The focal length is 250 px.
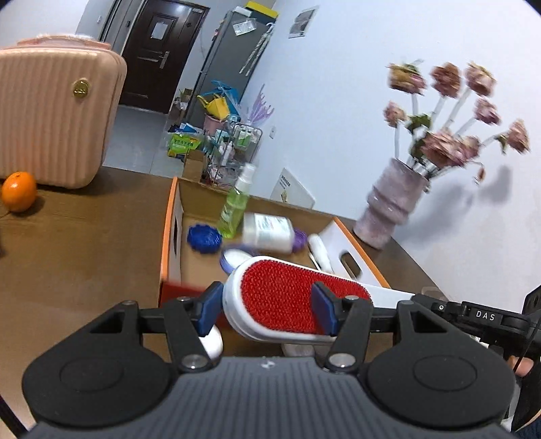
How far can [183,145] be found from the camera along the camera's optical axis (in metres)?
2.499

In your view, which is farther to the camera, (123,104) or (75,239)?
(123,104)

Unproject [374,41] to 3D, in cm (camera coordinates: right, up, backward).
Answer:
(55.5, 96.7, -98.2)

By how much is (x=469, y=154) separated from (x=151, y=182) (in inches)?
27.75

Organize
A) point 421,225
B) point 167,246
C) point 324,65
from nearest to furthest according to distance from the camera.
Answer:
point 167,246 → point 421,225 → point 324,65

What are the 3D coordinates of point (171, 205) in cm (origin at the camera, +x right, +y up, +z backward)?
(-12.2, 2.4, -30.0)

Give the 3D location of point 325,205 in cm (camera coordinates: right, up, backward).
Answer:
(27.4, 9.8, -121.9)

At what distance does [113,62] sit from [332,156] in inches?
43.96

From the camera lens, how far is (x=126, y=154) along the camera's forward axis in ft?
7.194

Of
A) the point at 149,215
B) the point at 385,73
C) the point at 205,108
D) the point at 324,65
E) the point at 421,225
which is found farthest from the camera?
the point at 205,108

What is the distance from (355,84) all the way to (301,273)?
129.5cm

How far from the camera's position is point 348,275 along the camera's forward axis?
0.432 m

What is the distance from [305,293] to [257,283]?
0.031 metres

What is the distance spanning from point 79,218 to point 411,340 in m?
0.407

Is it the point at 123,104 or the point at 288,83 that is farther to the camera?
the point at 123,104

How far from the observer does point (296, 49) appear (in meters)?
1.732

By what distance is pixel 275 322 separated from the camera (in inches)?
5.01

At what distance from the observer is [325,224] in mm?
517

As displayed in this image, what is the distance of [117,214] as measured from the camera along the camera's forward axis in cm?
35.0

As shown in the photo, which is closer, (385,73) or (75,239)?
(75,239)

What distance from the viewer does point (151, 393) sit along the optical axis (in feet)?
0.138

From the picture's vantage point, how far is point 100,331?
6.9cm

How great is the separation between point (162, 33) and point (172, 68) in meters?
0.720
